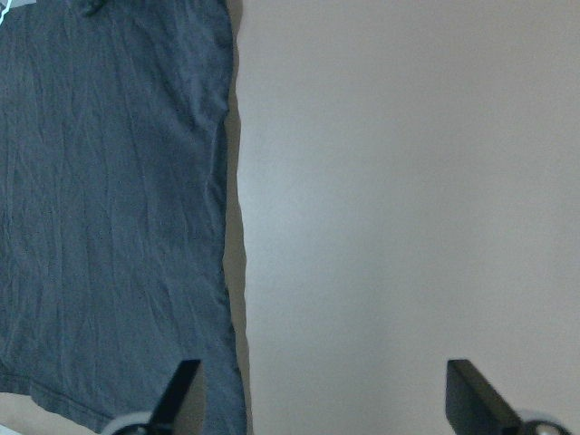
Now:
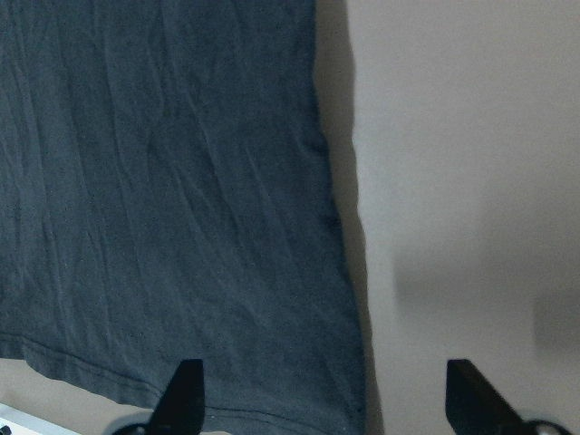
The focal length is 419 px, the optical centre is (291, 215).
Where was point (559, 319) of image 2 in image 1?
out of view
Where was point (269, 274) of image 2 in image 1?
hidden
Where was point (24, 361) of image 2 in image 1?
[29, 396]
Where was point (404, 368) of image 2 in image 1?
out of view
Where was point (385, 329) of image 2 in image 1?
out of view
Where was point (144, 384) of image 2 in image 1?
out of view
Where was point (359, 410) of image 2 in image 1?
out of view
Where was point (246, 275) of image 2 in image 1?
hidden
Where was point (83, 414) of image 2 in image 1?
out of view
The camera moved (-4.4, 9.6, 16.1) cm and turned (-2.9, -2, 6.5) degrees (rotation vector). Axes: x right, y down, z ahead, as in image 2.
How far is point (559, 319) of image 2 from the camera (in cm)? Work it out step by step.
Same point in image 1: out of view, so can't triangulate
Depth by eye ≈ 16.5 cm
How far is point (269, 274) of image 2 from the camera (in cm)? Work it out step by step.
Same point in image 1: hidden, so can't triangulate
Depth by eye ≈ 21.3 cm
